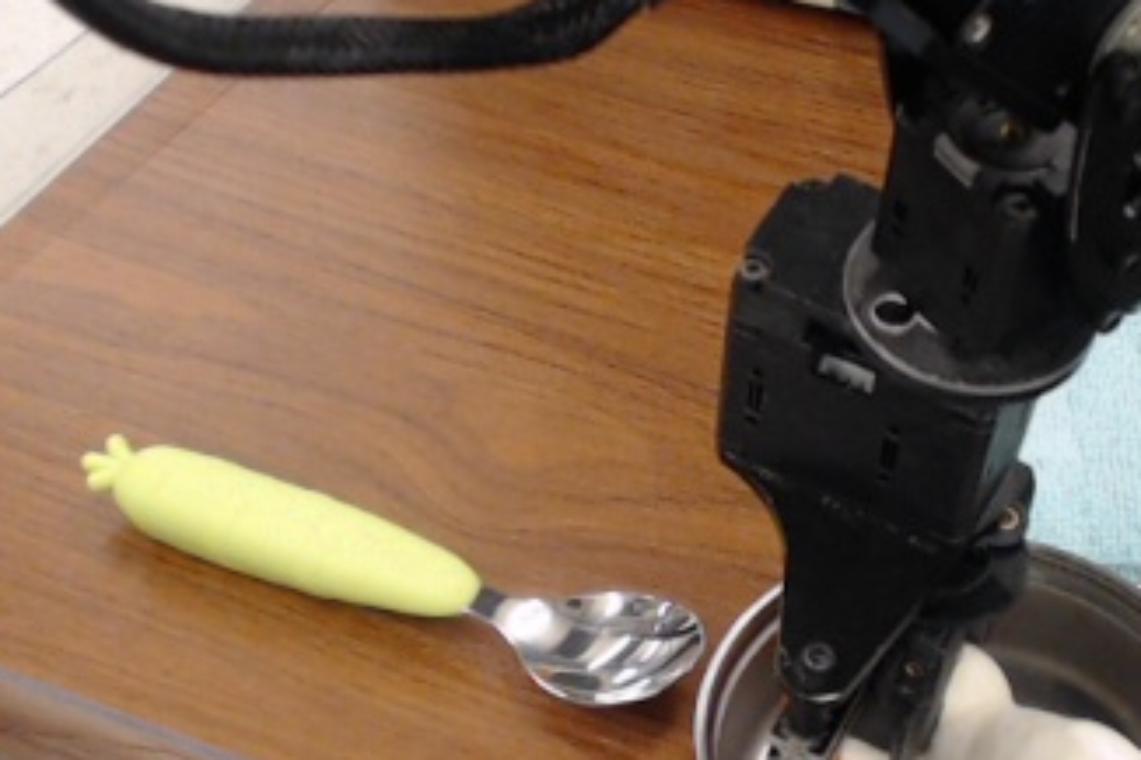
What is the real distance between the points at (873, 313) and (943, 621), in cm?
6.4
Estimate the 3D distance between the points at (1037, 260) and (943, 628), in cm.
8.2
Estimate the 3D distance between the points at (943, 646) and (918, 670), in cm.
0.6
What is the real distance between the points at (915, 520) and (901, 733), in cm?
4.8
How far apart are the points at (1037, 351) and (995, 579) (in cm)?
8.9
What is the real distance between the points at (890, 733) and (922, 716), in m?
0.024
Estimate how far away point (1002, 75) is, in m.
0.253
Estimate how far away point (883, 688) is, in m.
0.369
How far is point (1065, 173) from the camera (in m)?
0.294
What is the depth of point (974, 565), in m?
0.399
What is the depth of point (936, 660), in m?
0.358
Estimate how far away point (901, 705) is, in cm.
37.0
